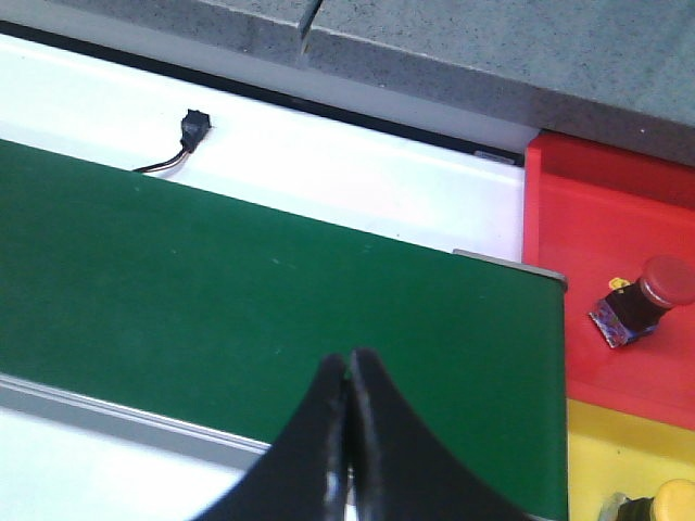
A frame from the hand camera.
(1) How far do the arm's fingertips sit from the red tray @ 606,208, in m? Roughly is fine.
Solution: Approximately 0.45 m.
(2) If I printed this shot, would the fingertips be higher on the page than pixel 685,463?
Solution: Yes.
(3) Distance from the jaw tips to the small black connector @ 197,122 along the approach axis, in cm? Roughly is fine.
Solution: Approximately 38 cm.
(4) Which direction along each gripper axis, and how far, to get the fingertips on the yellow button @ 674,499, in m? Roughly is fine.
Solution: Right: 0.17 m, then down: 0.15 m, then forward: 0.12 m.
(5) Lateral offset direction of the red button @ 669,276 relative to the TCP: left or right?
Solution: Right.
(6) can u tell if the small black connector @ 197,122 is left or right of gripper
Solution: Left.
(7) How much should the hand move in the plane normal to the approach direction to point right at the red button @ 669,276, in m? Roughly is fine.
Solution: Right: 0.21 m, then down: 0.07 m.
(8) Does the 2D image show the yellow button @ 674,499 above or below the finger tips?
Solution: Below.
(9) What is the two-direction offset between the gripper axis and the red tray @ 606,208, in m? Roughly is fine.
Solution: Right: 0.23 m, then down: 0.07 m.
